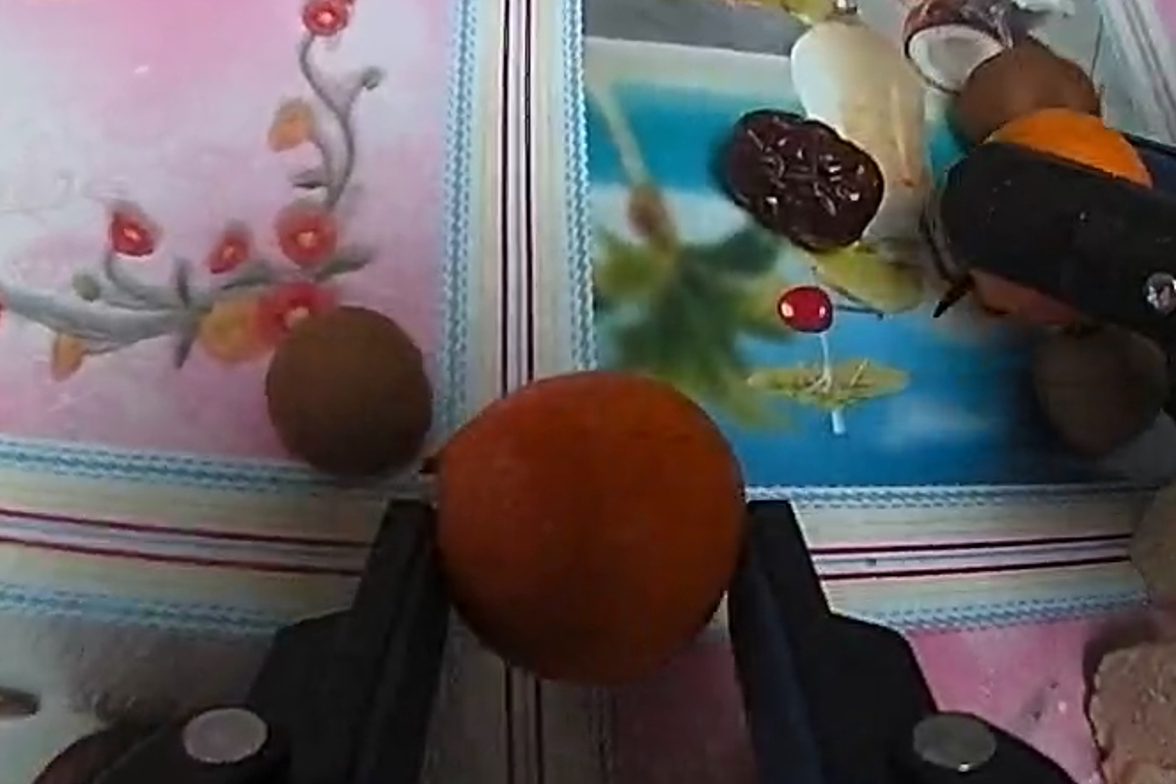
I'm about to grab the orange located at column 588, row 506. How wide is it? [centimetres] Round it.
Just about 3 centimetres.
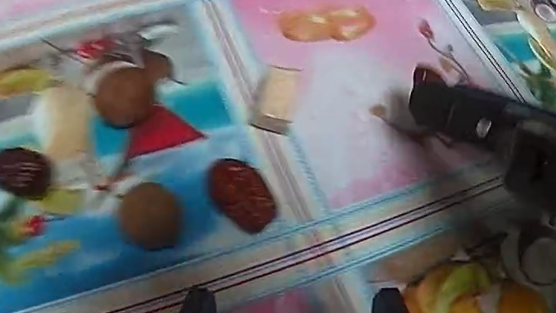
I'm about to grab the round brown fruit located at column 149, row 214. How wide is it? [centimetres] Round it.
Just about 2 centimetres.
